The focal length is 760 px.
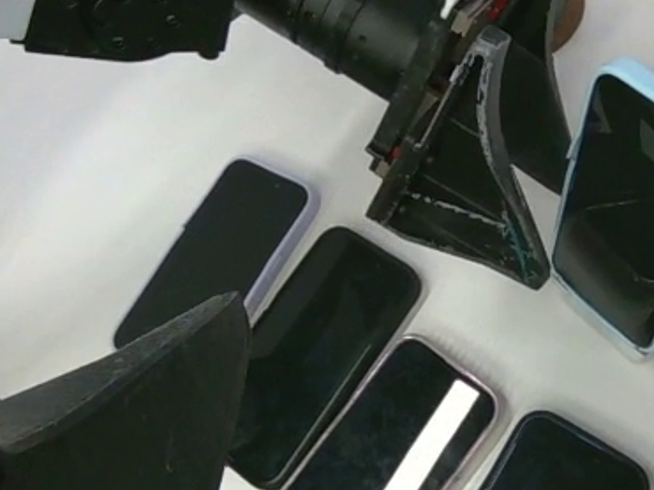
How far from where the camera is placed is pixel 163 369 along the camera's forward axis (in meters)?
0.115

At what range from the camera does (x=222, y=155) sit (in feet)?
1.787

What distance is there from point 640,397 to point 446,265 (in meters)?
0.135

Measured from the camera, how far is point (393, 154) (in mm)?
321

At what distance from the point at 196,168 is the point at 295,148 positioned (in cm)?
7.2

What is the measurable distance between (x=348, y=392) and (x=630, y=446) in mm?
159

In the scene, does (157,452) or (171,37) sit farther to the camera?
(171,37)

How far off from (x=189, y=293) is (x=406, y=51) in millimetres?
243

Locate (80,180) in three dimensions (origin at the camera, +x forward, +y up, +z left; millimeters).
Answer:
(584, 47, 172)

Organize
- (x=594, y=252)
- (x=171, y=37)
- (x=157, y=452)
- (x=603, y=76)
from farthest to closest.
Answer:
(x=594, y=252), (x=171, y=37), (x=603, y=76), (x=157, y=452)

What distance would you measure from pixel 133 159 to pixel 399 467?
0.298 meters

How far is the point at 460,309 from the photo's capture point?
0.439 meters

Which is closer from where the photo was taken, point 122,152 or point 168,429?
point 168,429

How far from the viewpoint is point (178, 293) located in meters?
0.503

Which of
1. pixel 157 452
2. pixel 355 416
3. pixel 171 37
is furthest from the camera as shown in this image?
pixel 355 416

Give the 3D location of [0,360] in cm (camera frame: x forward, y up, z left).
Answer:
(55.0, -7.5, 20.9)

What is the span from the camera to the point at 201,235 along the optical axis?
0.513 metres

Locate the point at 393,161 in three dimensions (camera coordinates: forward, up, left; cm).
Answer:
(32.0, 3.5, -2.9)

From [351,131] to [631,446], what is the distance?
267mm

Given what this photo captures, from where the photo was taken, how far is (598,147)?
0.310 metres

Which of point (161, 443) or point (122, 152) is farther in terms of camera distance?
point (122, 152)

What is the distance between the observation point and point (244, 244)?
19.61 inches

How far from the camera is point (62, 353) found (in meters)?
0.533
